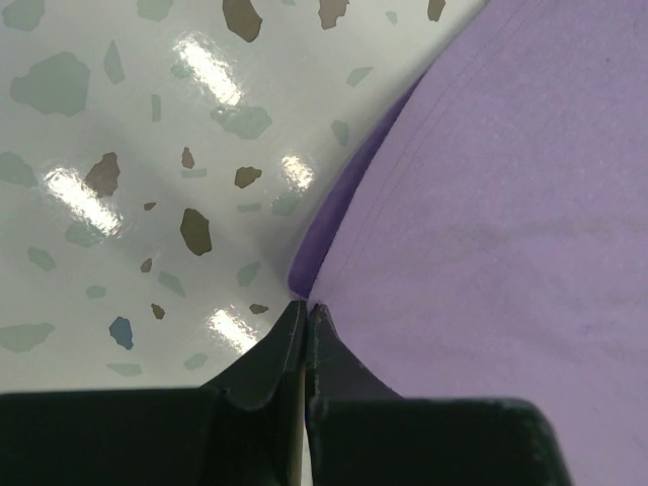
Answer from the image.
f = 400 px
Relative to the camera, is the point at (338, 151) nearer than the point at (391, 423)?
no
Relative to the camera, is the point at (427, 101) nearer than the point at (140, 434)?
no
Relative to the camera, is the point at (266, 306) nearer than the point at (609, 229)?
yes
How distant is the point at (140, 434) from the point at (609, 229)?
approximately 0.271 m
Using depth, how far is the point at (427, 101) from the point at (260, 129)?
approximately 0.079 m
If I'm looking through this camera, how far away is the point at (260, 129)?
approximately 0.172 m
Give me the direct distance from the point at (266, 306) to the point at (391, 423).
approximately 0.163 m
